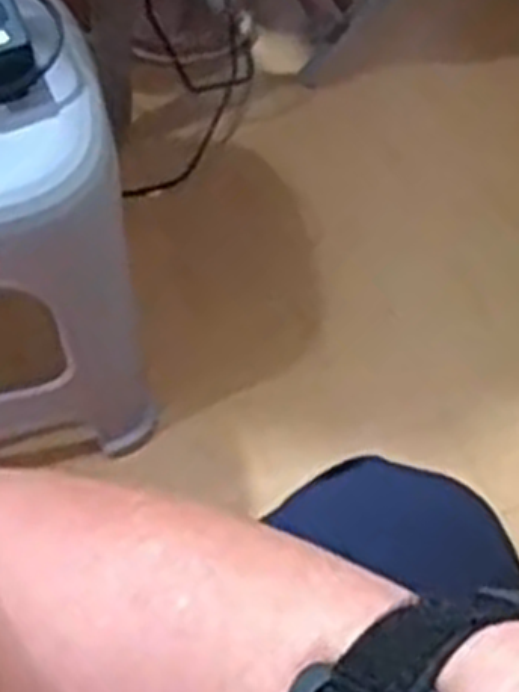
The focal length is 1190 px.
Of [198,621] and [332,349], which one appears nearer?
[198,621]

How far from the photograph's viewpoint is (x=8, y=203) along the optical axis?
2.509ft

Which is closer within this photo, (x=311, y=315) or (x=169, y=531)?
(x=169, y=531)

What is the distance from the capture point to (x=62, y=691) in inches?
10.35

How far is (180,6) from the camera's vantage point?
1.158m

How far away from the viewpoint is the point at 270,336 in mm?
1035

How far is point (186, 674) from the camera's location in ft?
0.831

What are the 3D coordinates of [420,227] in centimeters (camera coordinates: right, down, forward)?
(15.2, -11.3, 113.1)

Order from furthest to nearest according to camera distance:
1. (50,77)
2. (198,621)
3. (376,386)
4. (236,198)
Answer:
(236,198), (376,386), (50,77), (198,621)

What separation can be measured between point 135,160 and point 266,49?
21.7 cm

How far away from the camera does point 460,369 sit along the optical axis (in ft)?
3.372

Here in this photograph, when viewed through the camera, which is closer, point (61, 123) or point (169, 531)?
point (169, 531)

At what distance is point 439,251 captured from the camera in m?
1.113

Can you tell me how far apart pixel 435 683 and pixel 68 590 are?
85 millimetres

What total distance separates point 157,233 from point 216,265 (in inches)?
2.43

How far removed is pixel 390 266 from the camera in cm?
109.4

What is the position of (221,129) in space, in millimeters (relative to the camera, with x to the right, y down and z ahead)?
(-37, -211, 1146)

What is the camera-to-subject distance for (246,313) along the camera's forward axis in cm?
104.4

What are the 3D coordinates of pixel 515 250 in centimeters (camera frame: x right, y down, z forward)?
(23.7, -9.0, 112.0)

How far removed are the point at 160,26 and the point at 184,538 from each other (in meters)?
0.946

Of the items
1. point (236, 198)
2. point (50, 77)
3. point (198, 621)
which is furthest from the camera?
point (236, 198)

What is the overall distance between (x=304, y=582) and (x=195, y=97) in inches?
37.36

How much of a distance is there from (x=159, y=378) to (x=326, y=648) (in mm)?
771
